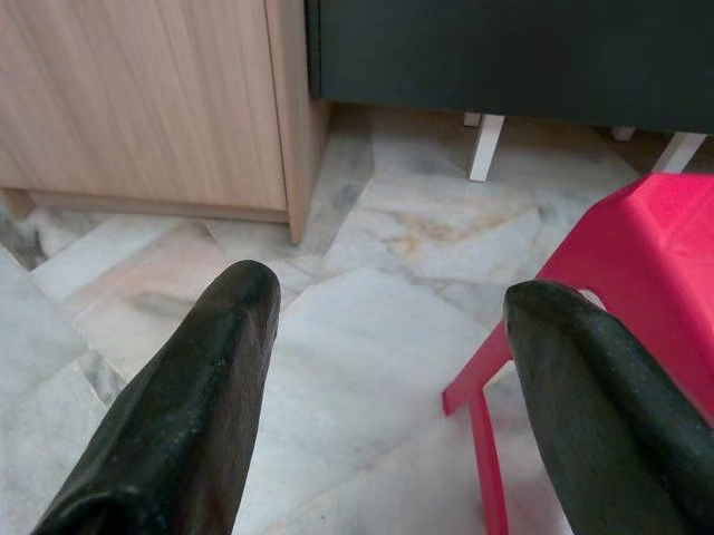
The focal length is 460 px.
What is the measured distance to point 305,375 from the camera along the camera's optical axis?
2.323 ft

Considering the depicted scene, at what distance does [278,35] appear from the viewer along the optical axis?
595mm

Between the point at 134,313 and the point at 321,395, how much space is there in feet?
1.178

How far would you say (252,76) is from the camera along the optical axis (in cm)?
63.6

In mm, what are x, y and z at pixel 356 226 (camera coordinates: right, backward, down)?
(-1, -936, -80)

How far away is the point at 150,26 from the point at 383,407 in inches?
24.52

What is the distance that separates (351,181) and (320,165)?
0.087 m

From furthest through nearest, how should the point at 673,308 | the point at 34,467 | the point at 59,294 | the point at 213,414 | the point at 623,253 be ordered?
the point at 59,294 → the point at 34,467 → the point at 623,253 → the point at 673,308 → the point at 213,414

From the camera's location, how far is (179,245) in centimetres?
88.0

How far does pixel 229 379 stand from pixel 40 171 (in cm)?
94.3

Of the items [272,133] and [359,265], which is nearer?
[272,133]

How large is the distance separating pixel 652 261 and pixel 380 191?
0.758 meters

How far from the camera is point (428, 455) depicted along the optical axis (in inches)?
24.88

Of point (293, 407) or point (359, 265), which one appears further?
point (359, 265)

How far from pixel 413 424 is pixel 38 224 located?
0.822 m

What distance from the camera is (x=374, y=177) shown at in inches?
41.19

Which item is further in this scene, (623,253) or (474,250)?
(474,250)

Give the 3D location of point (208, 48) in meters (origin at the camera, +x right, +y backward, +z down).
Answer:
(-0.201, -0.609, -0.295)

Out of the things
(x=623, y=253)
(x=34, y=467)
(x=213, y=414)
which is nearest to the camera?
(x=213, y=414)

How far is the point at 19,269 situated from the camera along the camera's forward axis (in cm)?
82.6

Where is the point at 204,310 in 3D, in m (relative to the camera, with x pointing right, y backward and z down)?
(-0.026, -0.076, 0.008)

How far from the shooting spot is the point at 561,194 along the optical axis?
1030 millimetres

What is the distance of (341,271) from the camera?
853 millimetres
